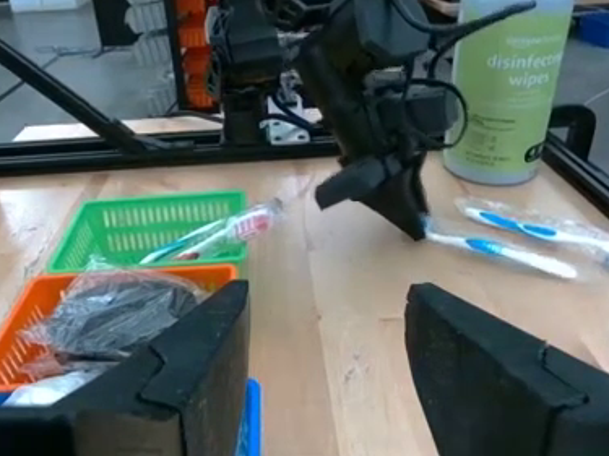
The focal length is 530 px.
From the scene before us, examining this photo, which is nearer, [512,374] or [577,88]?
[512,374]

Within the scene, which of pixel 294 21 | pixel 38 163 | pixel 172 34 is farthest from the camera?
pixel 172 34

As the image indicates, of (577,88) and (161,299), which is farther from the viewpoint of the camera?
(577,88)

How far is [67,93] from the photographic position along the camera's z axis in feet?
2.000

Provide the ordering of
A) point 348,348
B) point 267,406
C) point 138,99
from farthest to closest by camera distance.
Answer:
point 138,99 > point 348,348 > point 267,406

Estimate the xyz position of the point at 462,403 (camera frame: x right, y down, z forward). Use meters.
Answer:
(0.024, 0.027, 0.082)

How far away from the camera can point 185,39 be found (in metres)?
2.540

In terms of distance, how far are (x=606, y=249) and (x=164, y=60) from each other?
2.654 m

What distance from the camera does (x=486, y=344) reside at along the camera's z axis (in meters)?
0.077

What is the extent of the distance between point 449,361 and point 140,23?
2.908 meters

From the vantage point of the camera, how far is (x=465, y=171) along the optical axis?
0.597 metres

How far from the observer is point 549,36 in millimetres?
507

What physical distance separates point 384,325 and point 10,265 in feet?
1.156

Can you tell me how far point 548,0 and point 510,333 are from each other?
506mm

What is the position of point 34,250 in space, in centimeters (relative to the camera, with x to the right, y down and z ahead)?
(-26.9, 2.3, 50.6)

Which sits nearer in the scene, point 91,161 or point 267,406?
point 267,406

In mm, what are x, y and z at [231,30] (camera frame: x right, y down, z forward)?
(-80, -214, 556)

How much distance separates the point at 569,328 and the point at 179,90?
2558mm

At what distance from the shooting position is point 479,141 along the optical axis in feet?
1.873

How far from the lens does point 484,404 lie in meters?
0.076

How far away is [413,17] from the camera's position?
394 millimetres

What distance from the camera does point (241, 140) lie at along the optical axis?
66.1cm

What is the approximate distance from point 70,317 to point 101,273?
0.168 ft
